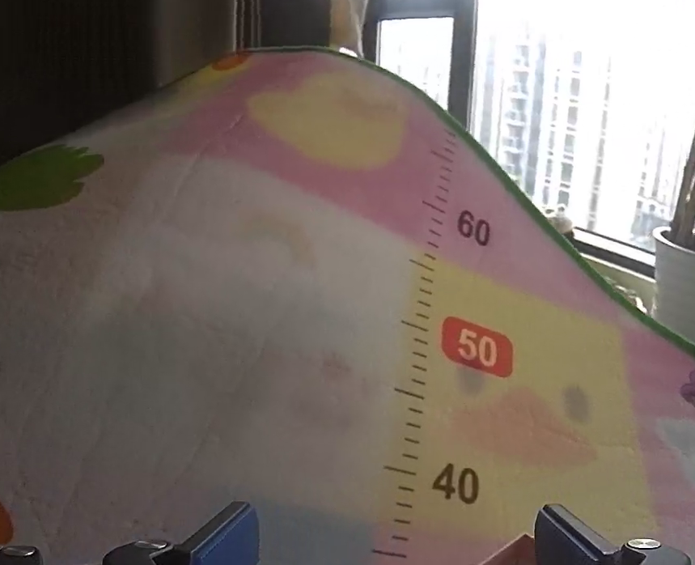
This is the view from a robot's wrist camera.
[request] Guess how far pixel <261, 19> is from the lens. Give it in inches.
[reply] About 28.6 in.
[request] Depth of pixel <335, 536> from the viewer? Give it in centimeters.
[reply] It's about 31.7 cm away.
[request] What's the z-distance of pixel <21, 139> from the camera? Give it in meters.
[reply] Approximately 0.855 m.
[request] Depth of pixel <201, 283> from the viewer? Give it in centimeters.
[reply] 35.0 cm from the camera.
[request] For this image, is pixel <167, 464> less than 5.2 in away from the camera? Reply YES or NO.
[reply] NO.
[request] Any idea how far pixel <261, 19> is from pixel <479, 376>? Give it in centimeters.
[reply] Roughly 55.6 cm in a straight line.
